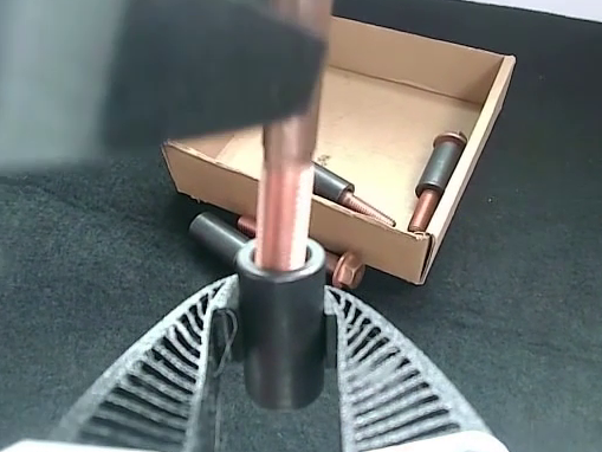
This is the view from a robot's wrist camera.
| distance camera to the dark sleeve at [283, 346] (cm) | 11.9 |
| the surface at [105, 198] camera distance (cm) | 32.3 |
| camera-to-copper bolt at [290, 131] distance (cm) | 9.8 |
